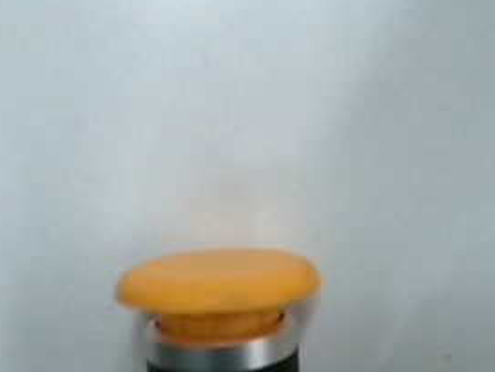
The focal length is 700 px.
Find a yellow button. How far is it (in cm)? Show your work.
Pixel: (223, 294)
Opposite edges: (118, 300), (314, 290)
Size in pixels = √((314 − 118)² + (300 − 290)²) = 196 px
Actual size ≈ 3.9 cm
Distance from the camera = focal length × actual size ÷ size in pixels = 700 × 3.9 ÷ 196 = 13.9 cm
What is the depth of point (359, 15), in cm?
16.0
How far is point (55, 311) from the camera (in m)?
0.174
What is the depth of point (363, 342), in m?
0.175
